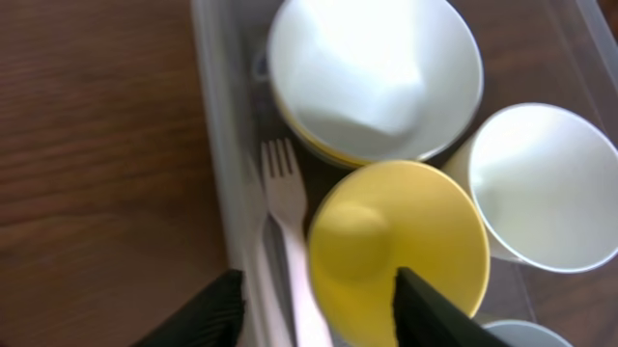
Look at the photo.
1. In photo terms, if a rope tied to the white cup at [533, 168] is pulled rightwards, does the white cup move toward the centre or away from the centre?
Away from the centre.
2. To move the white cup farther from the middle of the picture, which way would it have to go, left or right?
Right.
